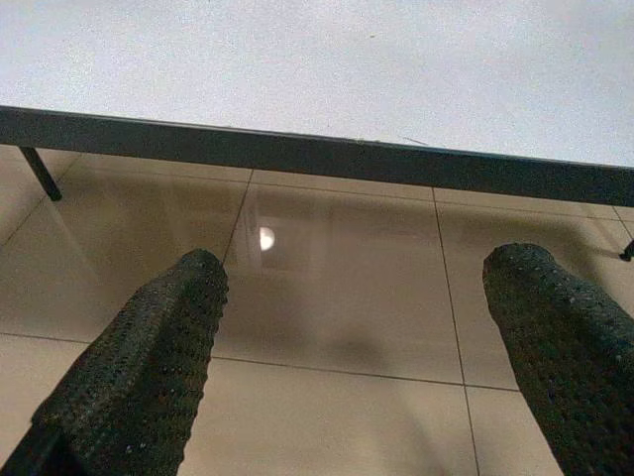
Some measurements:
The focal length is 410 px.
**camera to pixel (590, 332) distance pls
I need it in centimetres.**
Roughly 6 cm.

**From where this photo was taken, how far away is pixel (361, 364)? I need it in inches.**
Around 33 in.

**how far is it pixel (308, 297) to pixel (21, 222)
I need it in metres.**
It's about 0.78 m.

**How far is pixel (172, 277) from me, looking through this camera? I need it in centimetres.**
The camera is 8 cm from pixel (172, 277).

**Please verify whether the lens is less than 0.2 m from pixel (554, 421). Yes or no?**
Yes

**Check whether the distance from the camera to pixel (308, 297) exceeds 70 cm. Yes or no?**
Yes

